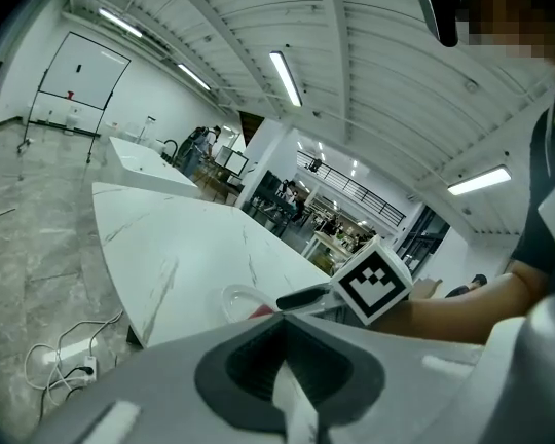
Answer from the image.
I'd like the distance from the camera to the plate at pixel (234, 300).
Answer: It's 0.25 metres away.
I'd like the distance from the camera to point (168, 110).
Answer: It's 3.78 metres away.
I'd like the distance from the camera to point (206, 218).
Answer: It's 0.53 metres away.
